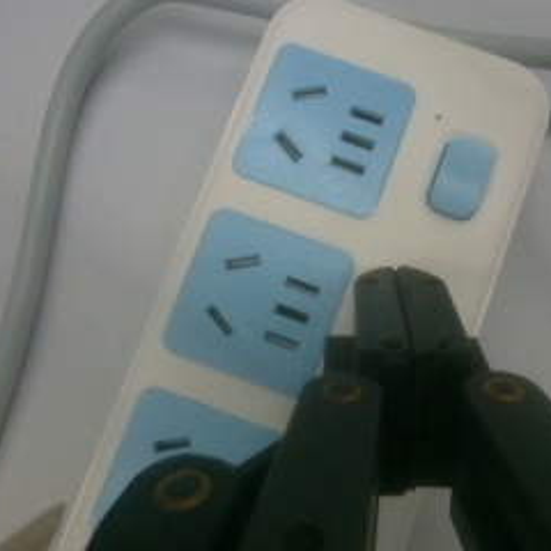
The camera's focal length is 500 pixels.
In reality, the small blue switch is one centimetre wide.
